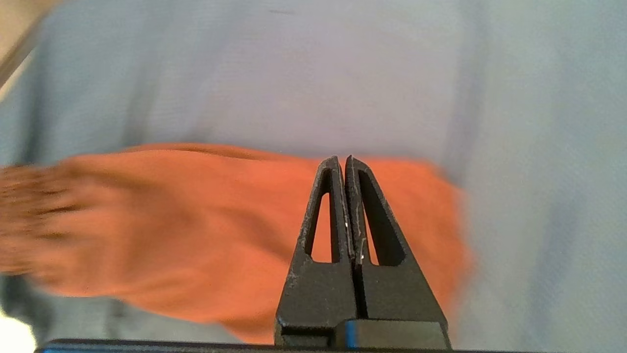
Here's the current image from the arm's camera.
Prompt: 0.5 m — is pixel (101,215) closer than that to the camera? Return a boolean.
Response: true

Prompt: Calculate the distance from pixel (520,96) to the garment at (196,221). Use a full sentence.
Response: Measured in 3D, the distance from pixel (520,96) to the garment at (196,221) is 0.430 m.

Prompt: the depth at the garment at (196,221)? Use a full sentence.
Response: The distance from the camera to the garment at (196,221) is 0.339 m.

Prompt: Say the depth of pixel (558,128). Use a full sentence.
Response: In this image, the depth of pixel (558,128) is roughly 0.389 m.

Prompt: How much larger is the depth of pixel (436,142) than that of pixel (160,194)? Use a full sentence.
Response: Seen from the camera, pixel (436,142) lies further off than pixel (160,194) by about 0.057 m.

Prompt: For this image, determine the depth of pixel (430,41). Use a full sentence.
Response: Pixel (430,41) lies at roughly 0.427 m from the camera.

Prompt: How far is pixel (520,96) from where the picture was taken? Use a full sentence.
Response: Looking through the camera, pixel (520,96) is about 0.401 m away.

